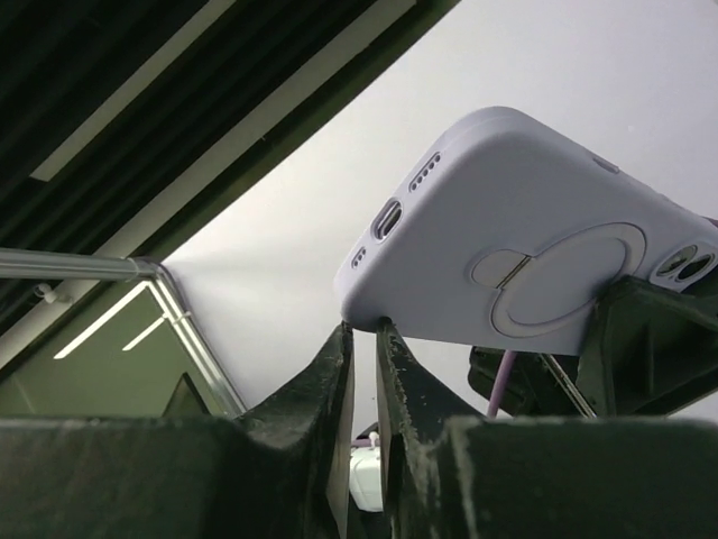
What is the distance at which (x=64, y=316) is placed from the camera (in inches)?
115.07

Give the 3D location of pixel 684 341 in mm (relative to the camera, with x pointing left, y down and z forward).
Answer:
(-145, 32, 210)

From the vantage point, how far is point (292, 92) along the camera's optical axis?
251.1 cm

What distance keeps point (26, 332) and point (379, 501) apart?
10.440ft

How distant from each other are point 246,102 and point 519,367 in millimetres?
2476

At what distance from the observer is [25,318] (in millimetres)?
2911

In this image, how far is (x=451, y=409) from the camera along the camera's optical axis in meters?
0.081

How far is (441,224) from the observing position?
12.2 centimetres

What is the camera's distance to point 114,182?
238.6cm

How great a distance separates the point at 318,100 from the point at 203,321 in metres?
1.840

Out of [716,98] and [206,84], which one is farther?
[206,84]

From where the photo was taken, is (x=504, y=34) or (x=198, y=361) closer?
(x=504, y=34)

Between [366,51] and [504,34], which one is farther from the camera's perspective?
[366,51]

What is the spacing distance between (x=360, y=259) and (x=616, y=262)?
87mm

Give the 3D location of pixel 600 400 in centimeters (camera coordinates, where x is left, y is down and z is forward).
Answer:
(-10.3, 5.5, 20.2)

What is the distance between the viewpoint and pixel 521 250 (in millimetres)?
136

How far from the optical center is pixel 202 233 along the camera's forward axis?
0.941 m

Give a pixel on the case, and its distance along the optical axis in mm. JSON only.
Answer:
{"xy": [528, 264], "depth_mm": 141}
